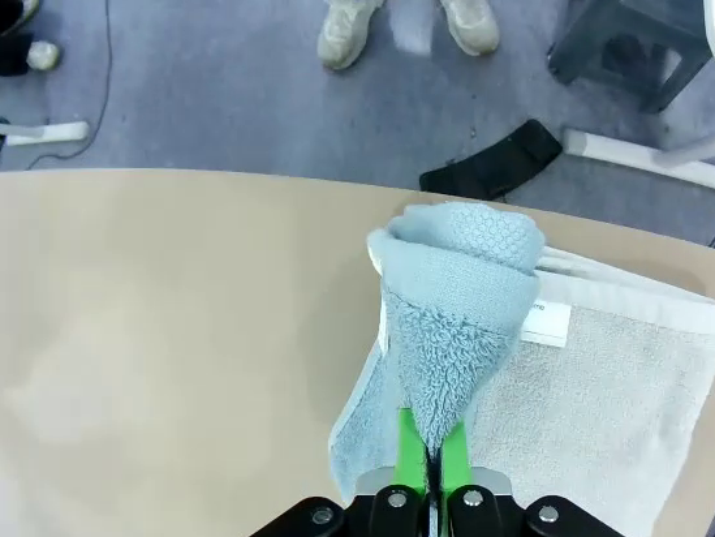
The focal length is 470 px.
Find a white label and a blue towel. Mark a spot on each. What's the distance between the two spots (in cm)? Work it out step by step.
White label: at (546, 325), depth ≈ 27.8 cm
Blue towel: at (456, 261), depth ≈ 13.3 cm
Gap in the image plane ≈ 7.0 cm
Depth gap = 27.8 - 13.3 = 14.5 cm
Total distance = sqrt(gap in the image plane^2 + depth gap^2) = sqrt(7.0^2 + 14.5^2) = 16.1 cm
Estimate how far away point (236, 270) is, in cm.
31.4
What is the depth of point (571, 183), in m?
1.11
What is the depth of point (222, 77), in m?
1.15
